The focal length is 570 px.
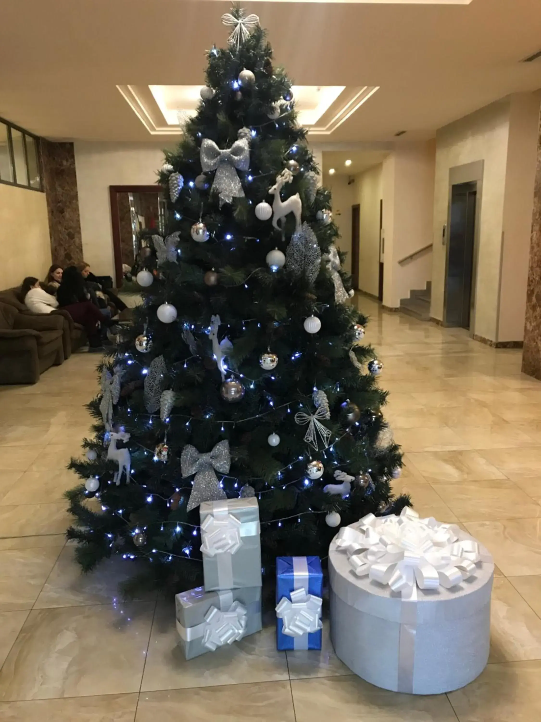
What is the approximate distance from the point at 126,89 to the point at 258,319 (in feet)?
16.2

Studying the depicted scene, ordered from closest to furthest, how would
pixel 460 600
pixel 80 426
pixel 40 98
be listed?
pixel 460 600 < pixel 80 426 < pixel 40 98

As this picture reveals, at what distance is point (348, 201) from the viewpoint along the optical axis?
1403 centimetres

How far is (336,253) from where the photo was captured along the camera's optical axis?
2367 mm

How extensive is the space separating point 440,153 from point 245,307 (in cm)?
728

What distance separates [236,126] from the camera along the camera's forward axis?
7.08 ft

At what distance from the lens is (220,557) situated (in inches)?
76.0

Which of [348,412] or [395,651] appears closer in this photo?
[395,651]

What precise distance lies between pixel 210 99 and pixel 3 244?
5753 millimetres

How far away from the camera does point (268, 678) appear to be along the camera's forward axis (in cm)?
188

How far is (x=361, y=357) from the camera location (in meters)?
2.41

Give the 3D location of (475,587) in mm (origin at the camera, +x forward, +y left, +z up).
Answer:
(1745, -626, -691)

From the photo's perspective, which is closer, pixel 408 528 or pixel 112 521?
pixel 408 528

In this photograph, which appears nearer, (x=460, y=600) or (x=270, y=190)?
(x=460, y=600)

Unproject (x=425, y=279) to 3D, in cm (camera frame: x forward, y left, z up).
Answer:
(1027, -279, 146)

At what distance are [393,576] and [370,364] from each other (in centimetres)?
97

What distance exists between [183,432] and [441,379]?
3.85 metres

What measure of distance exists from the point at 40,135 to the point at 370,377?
7953 millimetres

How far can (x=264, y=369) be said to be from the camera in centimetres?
212

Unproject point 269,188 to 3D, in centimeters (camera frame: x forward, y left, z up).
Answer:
(205, 0, 62)

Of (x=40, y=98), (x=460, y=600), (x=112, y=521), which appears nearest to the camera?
(x=460, y=600)

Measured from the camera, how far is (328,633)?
2.08 meters

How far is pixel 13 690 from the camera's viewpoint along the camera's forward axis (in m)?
1.85
